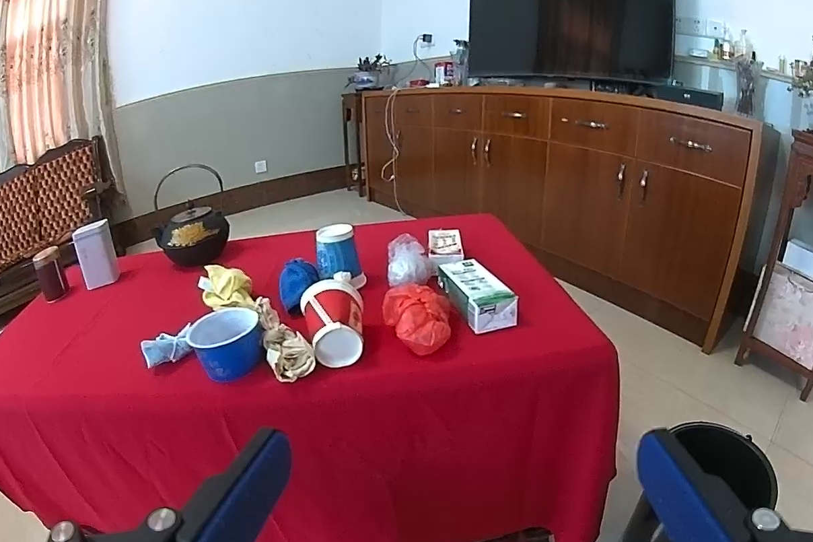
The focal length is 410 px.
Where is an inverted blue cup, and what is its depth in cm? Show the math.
Location: (339, 254)
Opposite edges: (317, 263), (358, 253)
Size in pixels = √((358 − 317)² + (263 − 253)²) = 42 px
Real size ≈ 5.9 cm
Distance from the camera = focal length × real size ÷ size in pixels = 410 × 5.9 ÷ 42 = 57.6 cm
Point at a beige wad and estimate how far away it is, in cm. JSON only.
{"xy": [287, 350], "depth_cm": 39.9}
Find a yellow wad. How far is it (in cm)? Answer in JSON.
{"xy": [227, 286], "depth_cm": 50.3}
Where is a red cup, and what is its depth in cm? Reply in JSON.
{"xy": [334, 323], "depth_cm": 39.7}
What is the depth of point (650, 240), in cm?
126.4
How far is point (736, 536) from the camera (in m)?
0.061
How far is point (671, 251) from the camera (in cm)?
121.0
